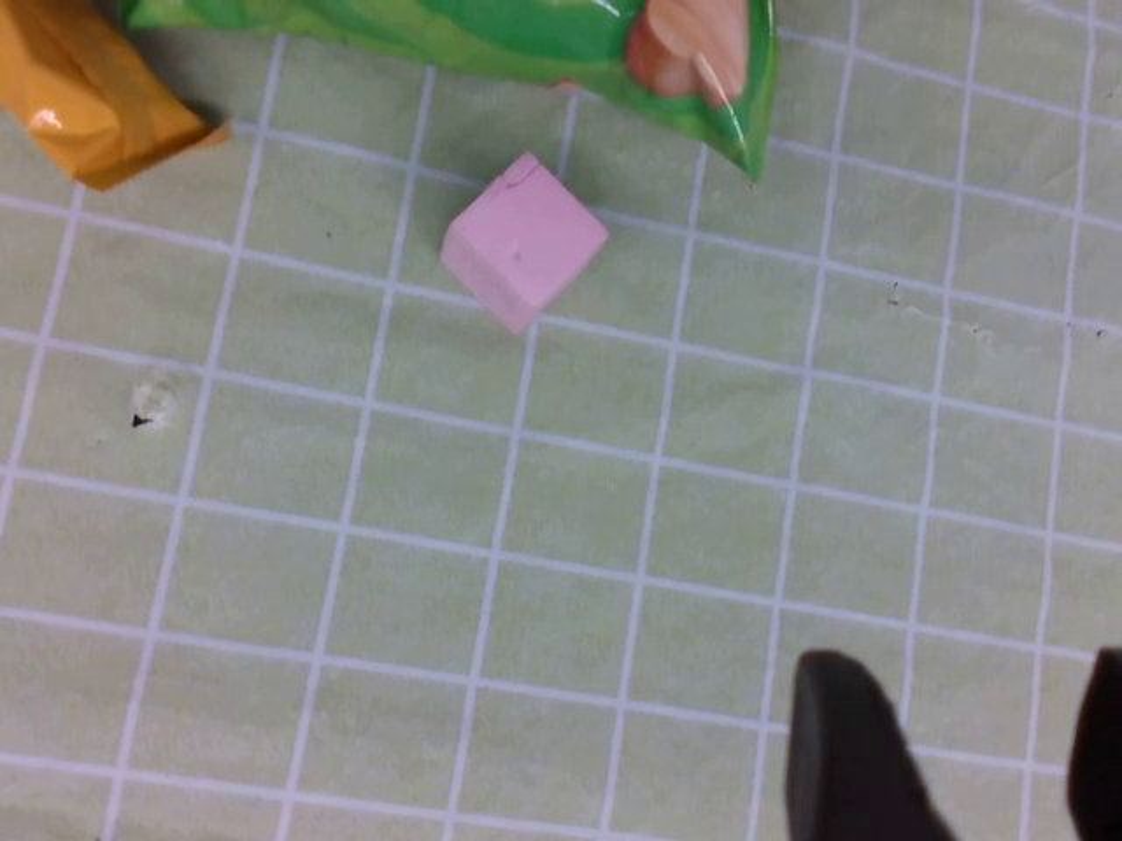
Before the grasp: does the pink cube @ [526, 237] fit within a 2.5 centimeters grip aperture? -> No.
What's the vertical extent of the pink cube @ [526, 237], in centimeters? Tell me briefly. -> It stands 3.5 centimeters high.
